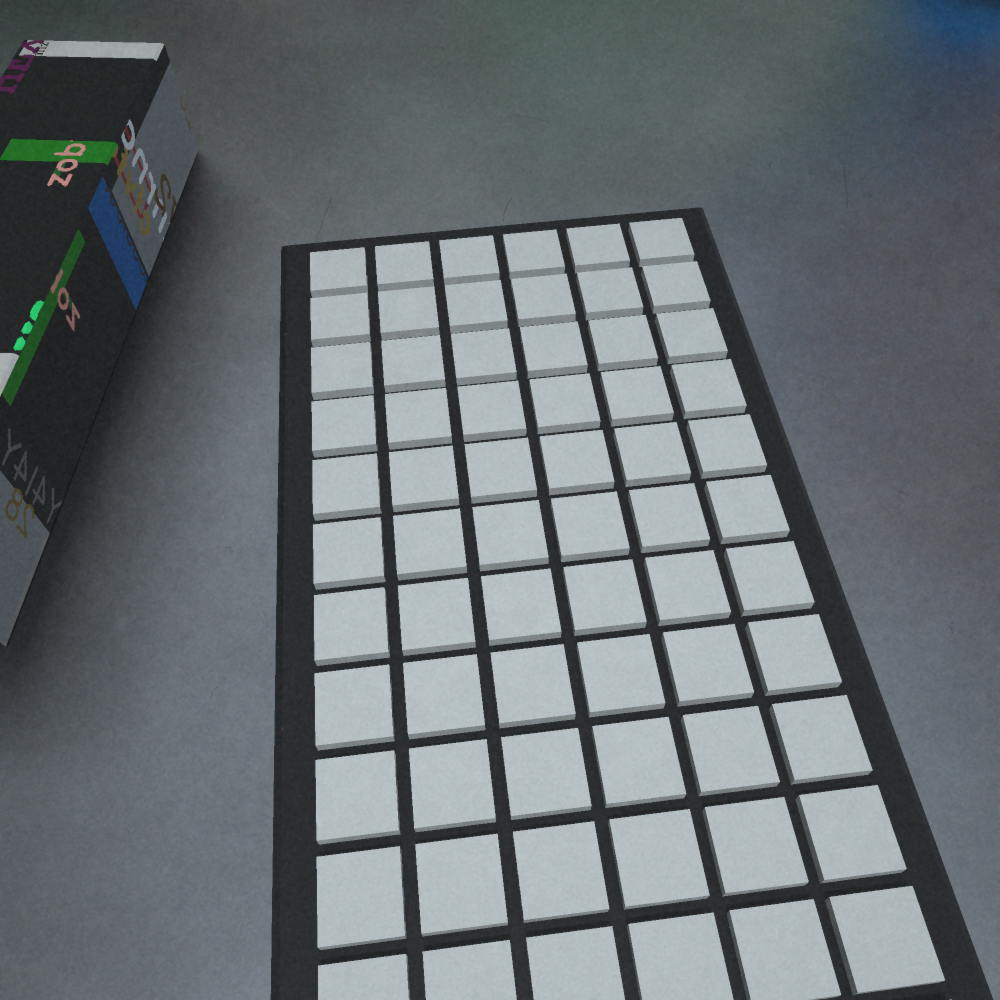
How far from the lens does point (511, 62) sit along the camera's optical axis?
1.168 ft

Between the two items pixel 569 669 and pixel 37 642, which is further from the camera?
pixel 37 642

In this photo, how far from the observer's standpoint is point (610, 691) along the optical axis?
19.7 centimetres

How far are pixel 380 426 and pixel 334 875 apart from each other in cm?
11.1

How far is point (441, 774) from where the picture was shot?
0.188 metres

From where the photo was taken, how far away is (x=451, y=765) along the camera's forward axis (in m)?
0.189

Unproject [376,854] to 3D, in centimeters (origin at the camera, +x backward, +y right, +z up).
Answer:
(-18.0, -2.4, -6.8)

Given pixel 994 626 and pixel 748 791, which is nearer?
pixel 748 791

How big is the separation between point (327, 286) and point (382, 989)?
0.180 meters

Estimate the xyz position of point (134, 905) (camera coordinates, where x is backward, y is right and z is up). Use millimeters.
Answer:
(-191, -75, -83)

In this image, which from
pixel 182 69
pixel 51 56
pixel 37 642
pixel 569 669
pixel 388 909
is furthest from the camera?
pixel 182 69

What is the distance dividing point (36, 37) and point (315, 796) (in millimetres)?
337

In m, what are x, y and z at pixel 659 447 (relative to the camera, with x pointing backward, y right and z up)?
(-0.233, 0.040, 0.013)

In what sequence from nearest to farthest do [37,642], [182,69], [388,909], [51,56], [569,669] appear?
1. [388,909]
2. [569,669]
3. [37,642]
4. [51,56]
5. [182,69]

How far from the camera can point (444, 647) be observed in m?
0.205

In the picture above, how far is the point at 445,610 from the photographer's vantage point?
0.208 metres

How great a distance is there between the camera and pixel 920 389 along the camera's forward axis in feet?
0.865

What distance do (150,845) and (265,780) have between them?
0.086 ft

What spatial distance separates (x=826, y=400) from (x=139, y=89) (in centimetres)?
22.3

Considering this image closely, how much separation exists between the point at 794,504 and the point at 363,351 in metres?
0.118

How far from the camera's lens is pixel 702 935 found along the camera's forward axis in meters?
0.171

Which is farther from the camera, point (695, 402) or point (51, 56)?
point (51, 56)

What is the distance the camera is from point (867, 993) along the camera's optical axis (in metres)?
0.168
